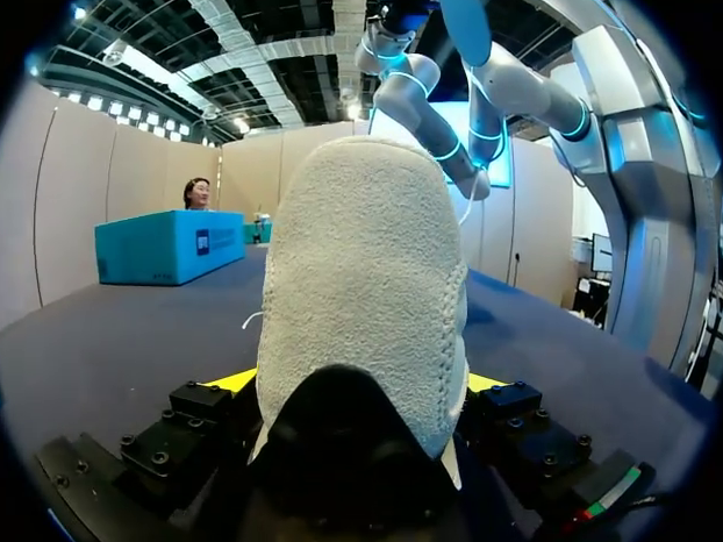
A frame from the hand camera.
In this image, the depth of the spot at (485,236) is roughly 2139 millimeters.
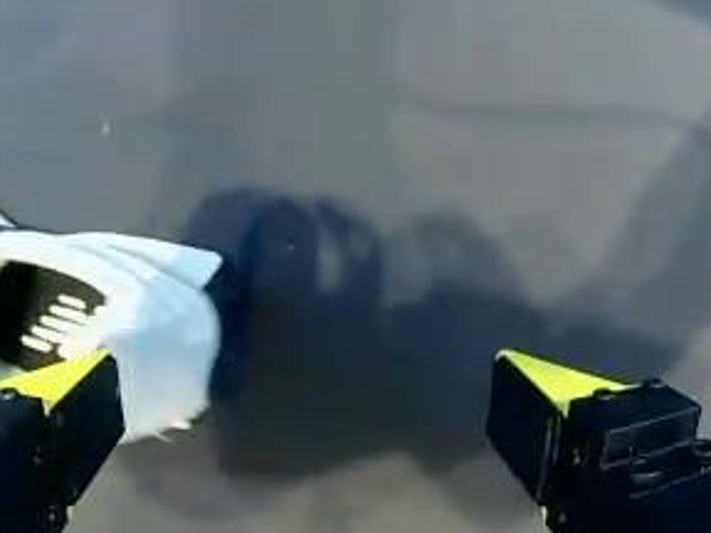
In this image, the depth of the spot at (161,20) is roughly 254 millimeters.
